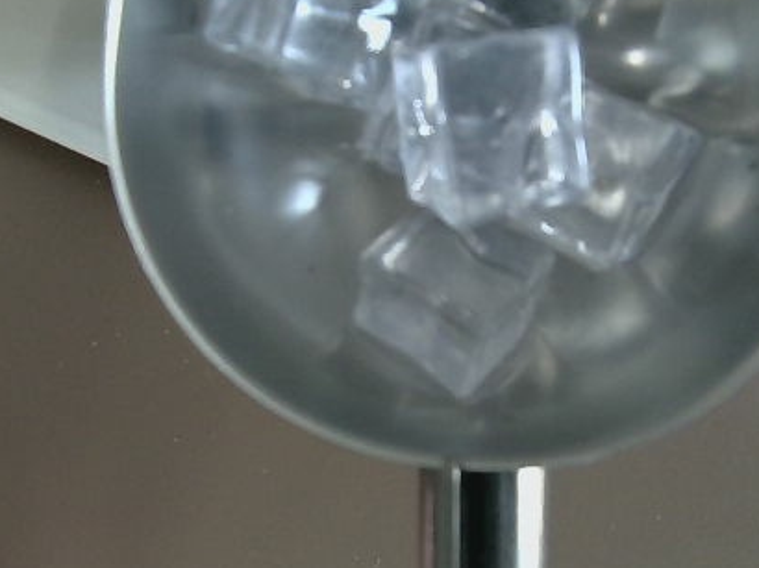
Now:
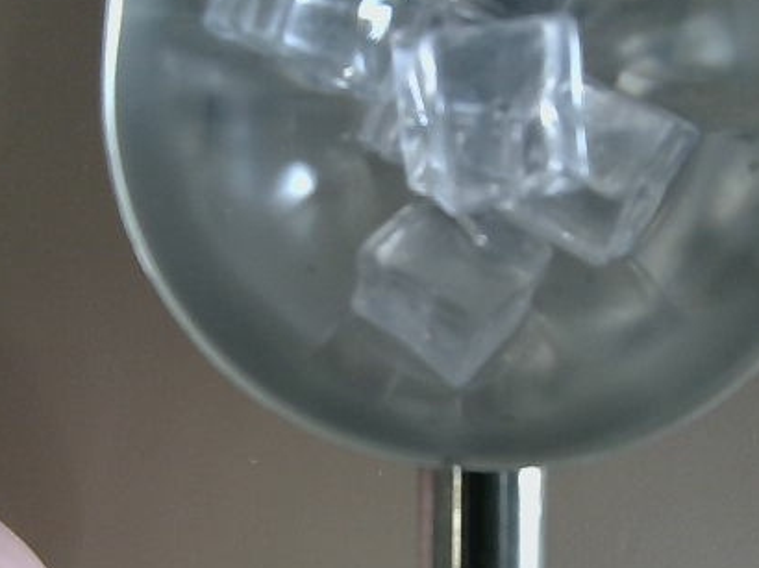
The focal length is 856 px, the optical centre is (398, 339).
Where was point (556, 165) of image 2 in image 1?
moved
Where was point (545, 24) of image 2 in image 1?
moved
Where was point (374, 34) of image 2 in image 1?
moved
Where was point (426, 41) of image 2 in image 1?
moved
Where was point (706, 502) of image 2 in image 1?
out of view
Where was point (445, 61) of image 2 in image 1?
moved
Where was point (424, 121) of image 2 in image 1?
moved
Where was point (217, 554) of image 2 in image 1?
out of view
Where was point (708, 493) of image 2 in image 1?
out of view
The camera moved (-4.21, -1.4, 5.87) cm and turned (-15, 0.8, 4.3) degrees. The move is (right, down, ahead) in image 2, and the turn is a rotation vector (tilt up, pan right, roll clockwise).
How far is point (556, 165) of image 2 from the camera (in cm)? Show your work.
Same point in image 1: it moved, so can't triangulate
Depth by eye ≈ 9.9 cm
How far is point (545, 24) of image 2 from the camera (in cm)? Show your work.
Same point in image 1: it moved, so can't triangulate
Depth by eye ≈ 9.5 cm
